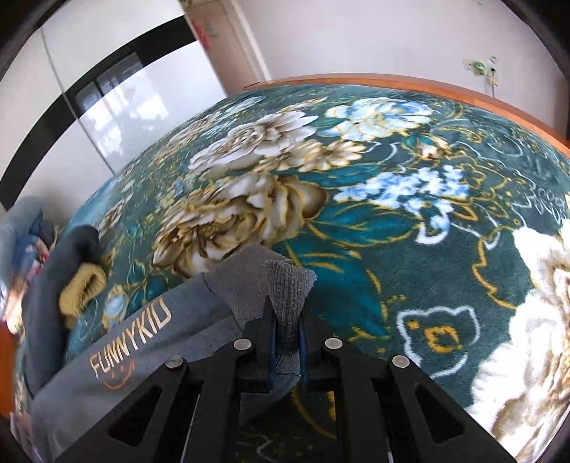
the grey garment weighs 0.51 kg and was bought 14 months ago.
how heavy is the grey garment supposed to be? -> the grey garment is listed as weighing 0.51 kg.
So which is further, the spot at pixel x=140, y=210 or the spot at pixel x=425, y=332? -> The spot at pixel x=140, y=210 is the farther one.
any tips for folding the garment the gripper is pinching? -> lay it flat and smooth out the wrinkles first, then fold it over gently without yanking on the pinched end.
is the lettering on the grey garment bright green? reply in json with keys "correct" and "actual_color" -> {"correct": false, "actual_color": "yellowish-orange"}
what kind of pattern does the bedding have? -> it has big flowers and curling leaves on a dark teal background.
Give me the depth of the spot at pixel x=397, y=336. In m, please. -> Approximately 0.102 metres.
Of the spot at pixel x=130, y=119 and the ribbed leg cuff seen at x=290, y=281, which sits deeper in the scene? -> Farther: the spot at pixel x=130, y=119
Roughly how much farther back than the spot at pixel x=302, y=256 is the spot at pixel x=231, y=80, in m? -> Around 2.350 metres, I think.
